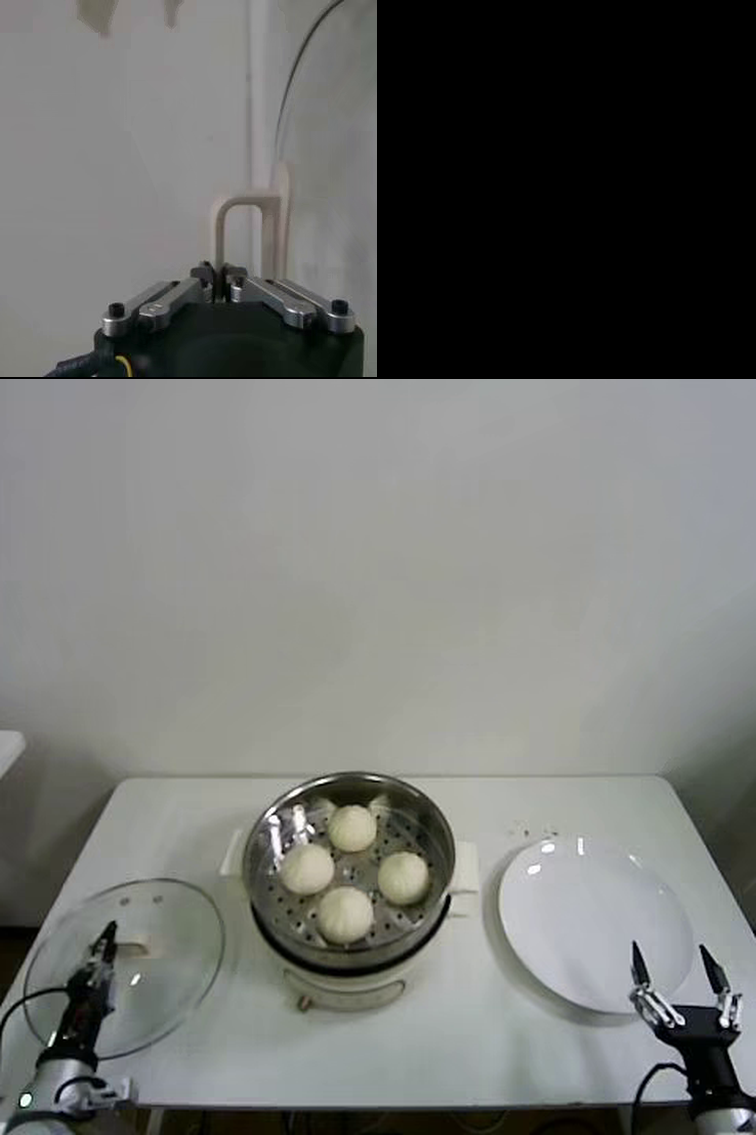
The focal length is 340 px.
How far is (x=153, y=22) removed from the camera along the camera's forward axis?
58.0 centimetres

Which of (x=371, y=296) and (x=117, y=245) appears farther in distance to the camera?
(x=117, y=245)

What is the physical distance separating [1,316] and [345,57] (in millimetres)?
740

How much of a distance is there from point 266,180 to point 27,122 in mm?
425

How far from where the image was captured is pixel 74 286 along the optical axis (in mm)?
668

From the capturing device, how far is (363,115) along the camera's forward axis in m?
0.23

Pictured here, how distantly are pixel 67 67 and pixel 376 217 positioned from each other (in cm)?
54.7

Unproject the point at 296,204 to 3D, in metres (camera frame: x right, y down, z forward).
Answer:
(0.122, 0.018, 0.376)

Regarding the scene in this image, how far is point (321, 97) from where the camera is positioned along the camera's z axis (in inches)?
11.78

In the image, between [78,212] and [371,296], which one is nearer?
[371,296]

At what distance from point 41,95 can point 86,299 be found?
394 mm

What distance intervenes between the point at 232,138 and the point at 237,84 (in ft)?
0.31

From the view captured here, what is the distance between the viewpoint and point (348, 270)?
0.26m

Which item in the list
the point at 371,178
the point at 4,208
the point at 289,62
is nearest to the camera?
the point at 371,178

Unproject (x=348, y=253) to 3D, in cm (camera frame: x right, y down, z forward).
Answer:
(12.4, 5.0, 25.7)

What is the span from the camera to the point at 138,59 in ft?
1.94

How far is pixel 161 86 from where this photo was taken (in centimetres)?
60.1

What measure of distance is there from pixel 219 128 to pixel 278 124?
0.19 meters

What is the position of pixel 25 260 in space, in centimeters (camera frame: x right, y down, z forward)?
(-31.6, 14.0, 65.6)

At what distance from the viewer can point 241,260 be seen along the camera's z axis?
2.171 feet

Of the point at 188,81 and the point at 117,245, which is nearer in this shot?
the point at 188,81

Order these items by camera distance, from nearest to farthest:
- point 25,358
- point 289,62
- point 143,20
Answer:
point 289,62 < point 143,20 < point 25,358

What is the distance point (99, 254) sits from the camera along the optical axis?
657 mm
